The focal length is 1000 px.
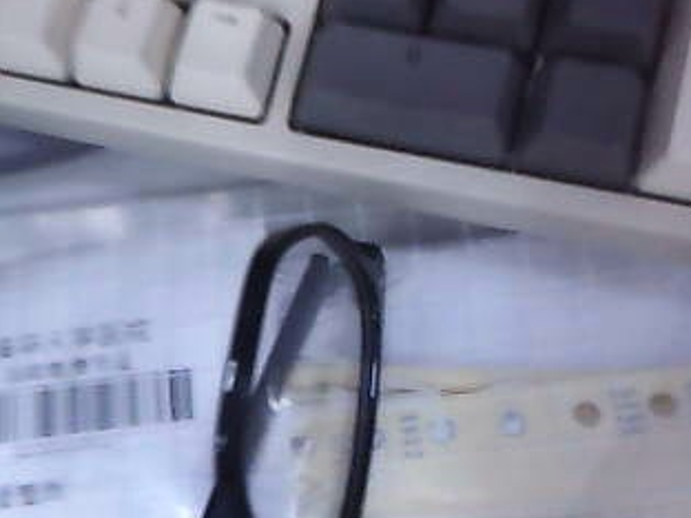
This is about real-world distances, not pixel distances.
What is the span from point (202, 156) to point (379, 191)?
0.108 ft

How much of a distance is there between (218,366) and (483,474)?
52 millimetres

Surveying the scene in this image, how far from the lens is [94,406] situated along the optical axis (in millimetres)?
189

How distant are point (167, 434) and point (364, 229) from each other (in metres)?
0.055

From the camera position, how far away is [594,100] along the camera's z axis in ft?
0.553

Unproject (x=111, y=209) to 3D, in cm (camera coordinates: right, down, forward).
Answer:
(-4.8, -1.0, 20.2)

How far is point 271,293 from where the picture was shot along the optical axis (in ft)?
0.629

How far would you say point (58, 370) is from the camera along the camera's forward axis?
0.629 feet

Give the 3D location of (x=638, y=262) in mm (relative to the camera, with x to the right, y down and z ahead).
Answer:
(53, 1, 192)

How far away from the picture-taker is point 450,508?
179mm

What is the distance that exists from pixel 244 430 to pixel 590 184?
7.2 cm

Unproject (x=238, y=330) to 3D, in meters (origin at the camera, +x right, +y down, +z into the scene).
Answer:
(-0.020, 0.013, 0.183)

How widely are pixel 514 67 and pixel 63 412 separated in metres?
0.104

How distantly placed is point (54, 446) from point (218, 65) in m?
0.078

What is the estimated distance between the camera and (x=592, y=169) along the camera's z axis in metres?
0.169

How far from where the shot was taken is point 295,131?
178 mm

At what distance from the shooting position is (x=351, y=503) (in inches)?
6.98

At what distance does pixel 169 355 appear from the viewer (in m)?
0.191
